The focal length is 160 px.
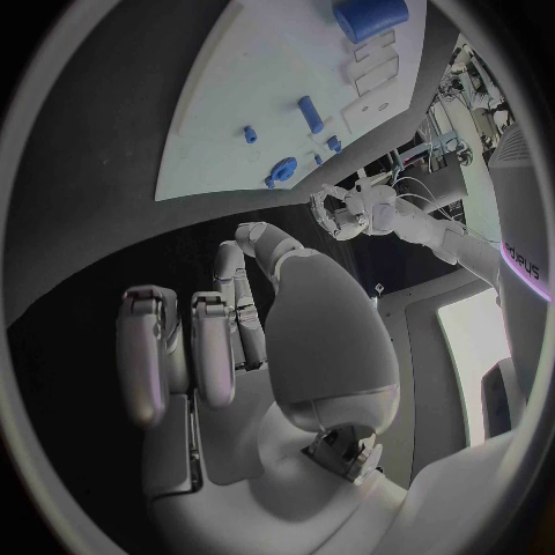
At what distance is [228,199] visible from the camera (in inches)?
12.64

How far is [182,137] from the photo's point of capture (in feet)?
0.336

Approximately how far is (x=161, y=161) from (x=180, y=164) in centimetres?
2.5

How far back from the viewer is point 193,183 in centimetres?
19.5

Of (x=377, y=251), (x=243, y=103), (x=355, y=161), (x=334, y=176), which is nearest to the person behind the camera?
(x=243, y=103)

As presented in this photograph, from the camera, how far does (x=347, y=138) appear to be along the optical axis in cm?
27.2

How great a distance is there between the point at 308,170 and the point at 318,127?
0.273 metres

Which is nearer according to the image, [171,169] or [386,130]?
[171,169]

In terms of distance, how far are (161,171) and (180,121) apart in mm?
70

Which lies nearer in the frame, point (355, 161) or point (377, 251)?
point (355, 161)

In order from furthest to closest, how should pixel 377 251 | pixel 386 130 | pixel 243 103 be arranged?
pixel 377 251 > pixel 386 130 > pixel 243 103

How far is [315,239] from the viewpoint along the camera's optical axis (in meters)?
1.468

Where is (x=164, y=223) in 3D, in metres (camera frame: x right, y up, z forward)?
(-0.203, 0.080, 0.243)

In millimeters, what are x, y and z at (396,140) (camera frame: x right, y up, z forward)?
(453, 405, 382)

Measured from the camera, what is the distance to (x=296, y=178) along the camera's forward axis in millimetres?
401

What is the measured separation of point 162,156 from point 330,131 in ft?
0.876

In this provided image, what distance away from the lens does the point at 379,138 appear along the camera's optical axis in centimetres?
33.5

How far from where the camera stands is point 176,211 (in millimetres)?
236

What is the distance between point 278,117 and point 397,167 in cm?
144.7

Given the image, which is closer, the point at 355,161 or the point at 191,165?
the point at 191,165

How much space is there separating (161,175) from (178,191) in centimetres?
4.8

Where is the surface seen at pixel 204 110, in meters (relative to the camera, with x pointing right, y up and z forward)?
(-0.057, 0.110, 0.092)

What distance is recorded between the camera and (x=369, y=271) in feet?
9.794
